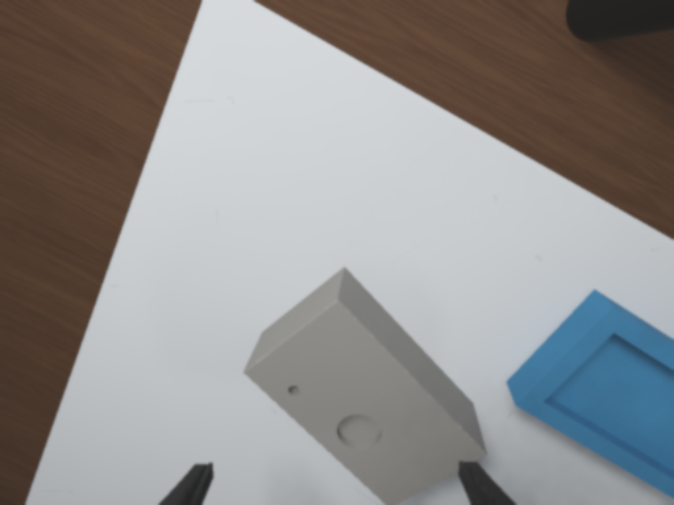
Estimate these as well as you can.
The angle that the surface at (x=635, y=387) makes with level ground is 0 deg.
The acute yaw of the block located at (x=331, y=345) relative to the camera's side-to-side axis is 48 deg.
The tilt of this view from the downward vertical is 22 deg.
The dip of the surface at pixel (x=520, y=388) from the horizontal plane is 89 deg.
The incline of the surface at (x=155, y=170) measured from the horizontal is 0 deg.
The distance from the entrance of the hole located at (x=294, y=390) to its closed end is 0.005 meters.
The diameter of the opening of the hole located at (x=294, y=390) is 0.005 meters.
